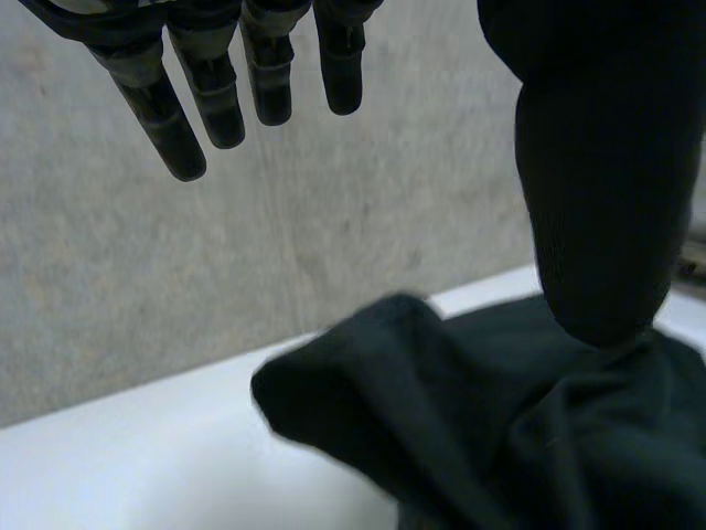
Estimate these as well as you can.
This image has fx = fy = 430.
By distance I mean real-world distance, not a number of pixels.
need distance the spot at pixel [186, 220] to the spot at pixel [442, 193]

About 41.3 centimeters.

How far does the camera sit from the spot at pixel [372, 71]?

About 65.5 centimeters.

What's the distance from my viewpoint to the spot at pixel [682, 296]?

About 56.2 centimeters.

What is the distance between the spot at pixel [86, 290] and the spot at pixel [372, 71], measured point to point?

About 50.2 centimeters.

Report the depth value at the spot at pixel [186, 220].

About 57.5 centimeters.

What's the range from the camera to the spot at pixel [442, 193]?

About 73.9 centimeters.

